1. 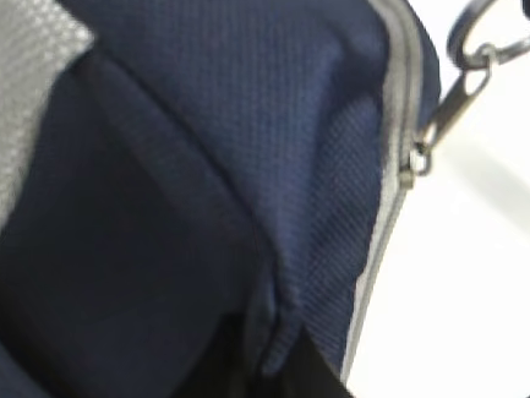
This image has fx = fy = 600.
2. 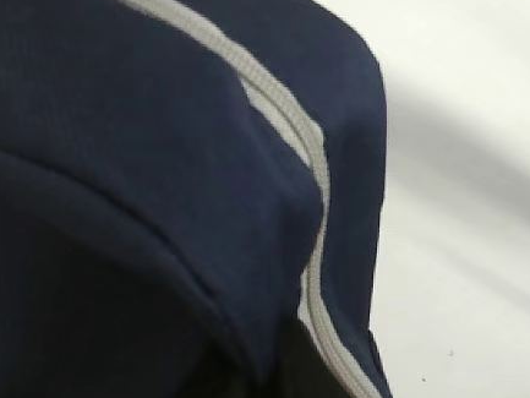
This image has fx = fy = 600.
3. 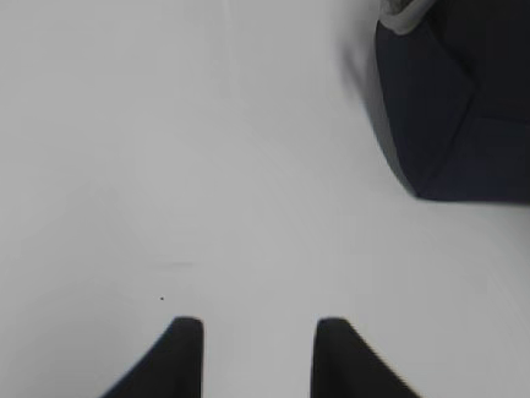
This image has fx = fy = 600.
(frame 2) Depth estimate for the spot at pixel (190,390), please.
86 mm
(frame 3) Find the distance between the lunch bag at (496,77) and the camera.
405 mm
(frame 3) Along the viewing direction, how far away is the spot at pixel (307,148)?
495 mm
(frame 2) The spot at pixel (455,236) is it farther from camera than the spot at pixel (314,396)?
Yes
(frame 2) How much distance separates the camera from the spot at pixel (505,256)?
392 mm
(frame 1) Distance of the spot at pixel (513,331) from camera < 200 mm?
No
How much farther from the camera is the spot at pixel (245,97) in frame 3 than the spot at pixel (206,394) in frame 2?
450 mm
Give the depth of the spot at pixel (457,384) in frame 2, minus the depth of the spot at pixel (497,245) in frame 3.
-104 mm
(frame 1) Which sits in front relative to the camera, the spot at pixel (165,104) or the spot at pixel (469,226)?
The spot at pixel (165,104)
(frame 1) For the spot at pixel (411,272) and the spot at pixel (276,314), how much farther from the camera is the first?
297 mm
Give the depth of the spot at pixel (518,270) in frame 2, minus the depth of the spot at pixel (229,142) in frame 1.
289 mm
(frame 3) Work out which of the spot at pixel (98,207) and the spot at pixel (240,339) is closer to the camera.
The spot at pixel (240,339)
